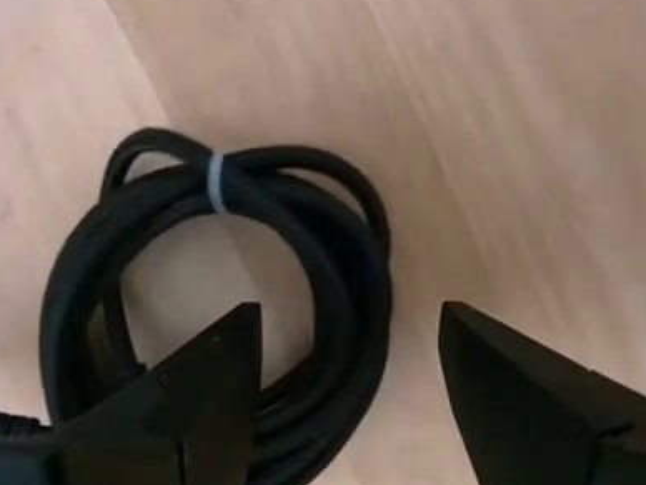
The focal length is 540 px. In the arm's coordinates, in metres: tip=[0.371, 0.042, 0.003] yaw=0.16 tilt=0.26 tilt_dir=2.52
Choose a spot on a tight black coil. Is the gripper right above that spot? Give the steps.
Tight black coil: pixel (268, 185)
Going straight down, the gripper lands at: (357, 334)
Gap right in the image: about -0.016 m
Gap up in the image: about 0.030 m
Image right, in the arm's axes = (cos(yaw), sin(yaw)) = (cos(0.16), sin(0.16)) = (0.987, 0.159)
Image up, in the arm's axes = (-sin(yaw), cos(yaw)) = (-0.159, 0.987)
Move = gap right * image right + gap up * image up = -0.016 * (0.987, 0.159) + 0.030 * (-0.159, 0.987) = (-0.021, 0.027) m
Goal = tip + move = (0.371, 0.042) + (-0.021, 0.027) = (0.350, 0.069) m
Length of the move = sqrt((-0.021)^2 + 0.027^2) = 0.034 m
Lined up (within 0.02 m)? 0.034 >= 0.02, so no
